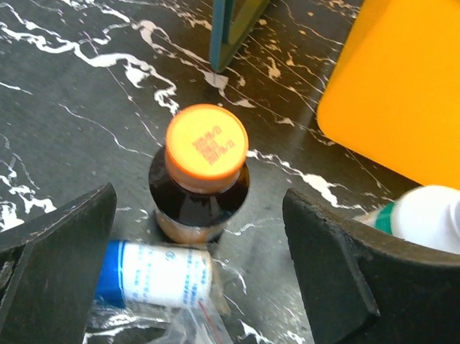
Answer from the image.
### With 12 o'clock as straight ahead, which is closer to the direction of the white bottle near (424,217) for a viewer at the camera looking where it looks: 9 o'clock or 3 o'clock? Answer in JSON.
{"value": "3 o'clock"}

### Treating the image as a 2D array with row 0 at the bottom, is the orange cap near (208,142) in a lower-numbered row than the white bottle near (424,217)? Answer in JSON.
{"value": "no"}

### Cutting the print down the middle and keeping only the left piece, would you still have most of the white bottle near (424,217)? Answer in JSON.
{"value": "no"}

